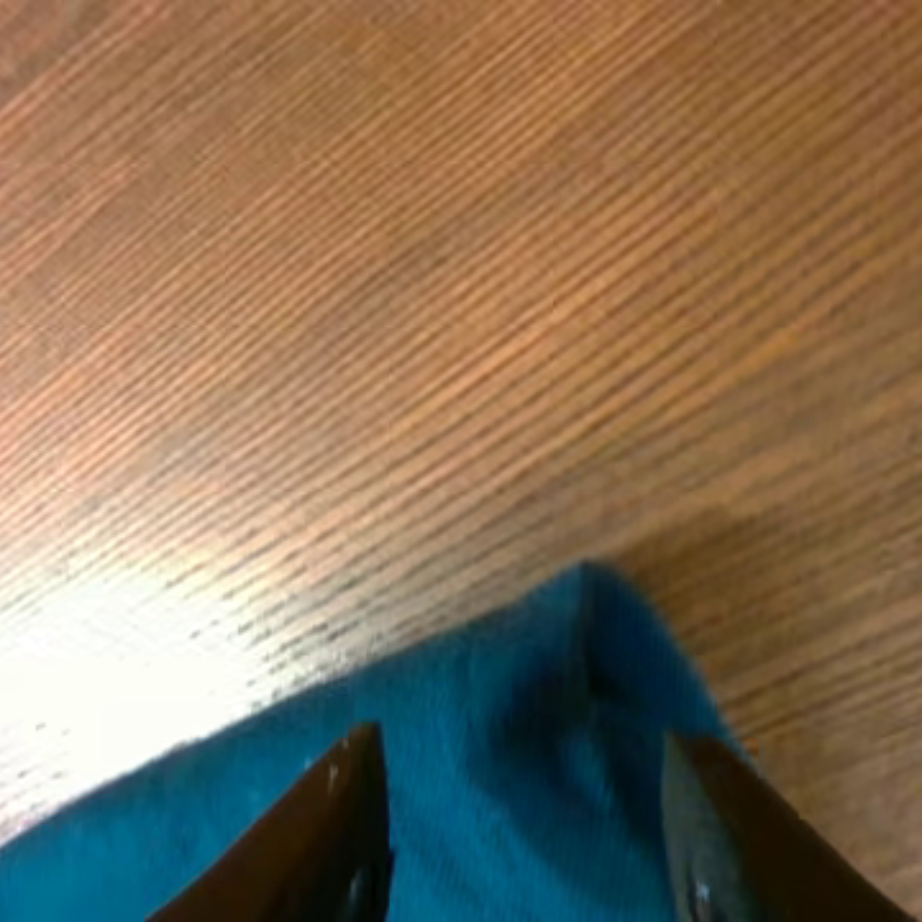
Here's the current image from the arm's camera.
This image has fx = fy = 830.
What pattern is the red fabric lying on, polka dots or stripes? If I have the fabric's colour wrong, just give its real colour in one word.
Blue
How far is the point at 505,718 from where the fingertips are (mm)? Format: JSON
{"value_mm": 46}
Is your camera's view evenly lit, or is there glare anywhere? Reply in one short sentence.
There is a bright, washed-out patch of glare on the left side.
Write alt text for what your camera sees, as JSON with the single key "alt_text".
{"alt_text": "Blurry close-up of a blue cloth on a brown wood-grain surface, with two dark gripper fingertips at the bottom edge."}
